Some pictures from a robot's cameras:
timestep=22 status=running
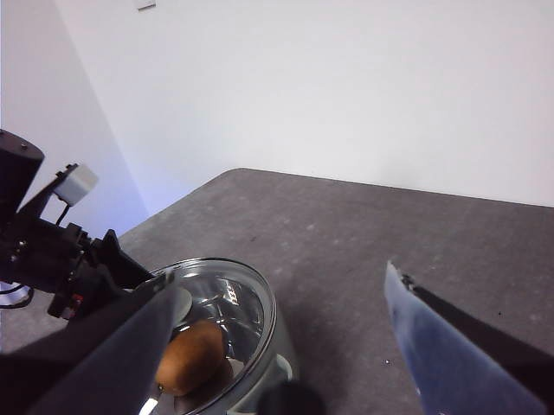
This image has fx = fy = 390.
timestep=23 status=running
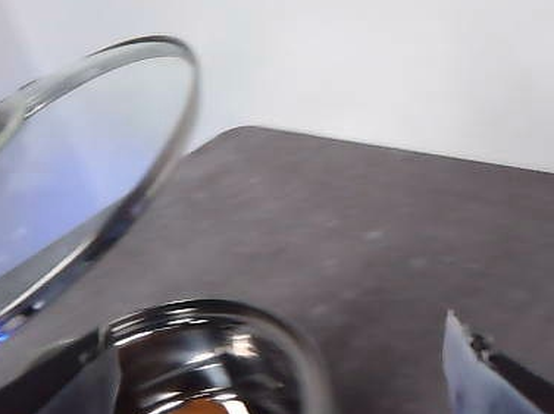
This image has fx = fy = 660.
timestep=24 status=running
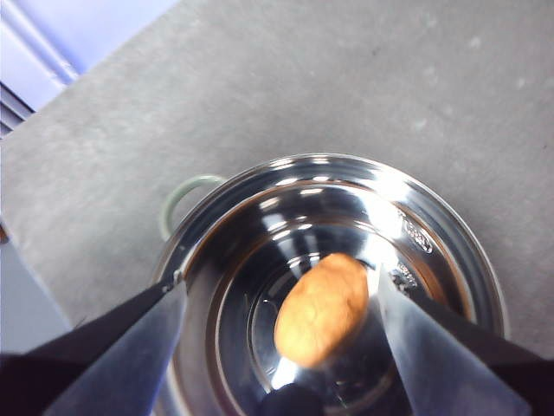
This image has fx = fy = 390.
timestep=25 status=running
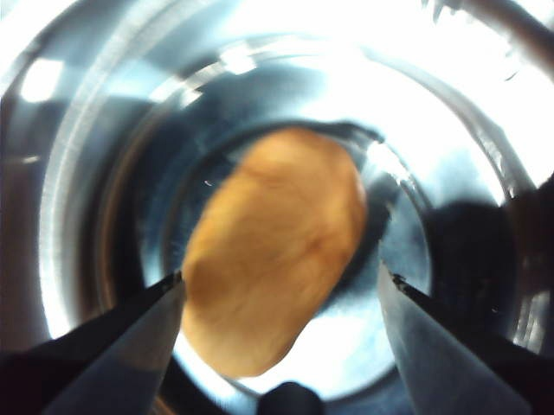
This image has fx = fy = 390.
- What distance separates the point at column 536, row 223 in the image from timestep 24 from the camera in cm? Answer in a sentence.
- The point at column 536, row 223 in the image from timestep 24 is at a depth of 38.2 cm.
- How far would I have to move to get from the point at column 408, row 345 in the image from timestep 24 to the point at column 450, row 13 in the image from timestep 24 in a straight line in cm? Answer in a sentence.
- From the point at column 408, row 345 in the image from timestep 24 to the point at column 450, row 13 in the image from timestep 24 it is 53.5 cm.
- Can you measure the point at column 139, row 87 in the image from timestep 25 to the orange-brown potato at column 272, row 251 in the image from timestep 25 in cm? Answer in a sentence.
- A string stretched from the point at column 139, row 87 in the image from timestep 25 to the orange-brown potato at column 272, row 251 in the image from timestep 25 would measure 9.5 cm.
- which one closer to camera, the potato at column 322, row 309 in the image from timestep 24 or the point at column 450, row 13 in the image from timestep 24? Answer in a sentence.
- Of the point at column 450, row 13 in the image from timestep 24 and the potato at column 322, row 309 in the image from timestep 24, the one nearer the lens is the potato at column 322, row 309 in the image from timestep 24.
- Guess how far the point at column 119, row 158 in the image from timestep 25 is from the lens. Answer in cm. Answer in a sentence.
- The z-distance from the camera to the point at column 119, row 158 in the image from timestep 25 is 17.7 cm.
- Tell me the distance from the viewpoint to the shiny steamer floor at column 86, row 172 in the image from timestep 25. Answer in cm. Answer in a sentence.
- The shiny steamer floor at column 86, row 172 in the image from timestep 25 has a depth from the camera of 17.3 cm.
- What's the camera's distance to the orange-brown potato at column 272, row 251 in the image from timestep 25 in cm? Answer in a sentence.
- The distance from the camera to the orange-brown potato at column 272, row 251 in the image from timestep 25 is 12.1 cm.
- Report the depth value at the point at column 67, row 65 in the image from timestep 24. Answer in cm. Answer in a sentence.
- The point at column 67, row 65 in the image from timestep 24 has a depth from the camera of 112.0 cm.
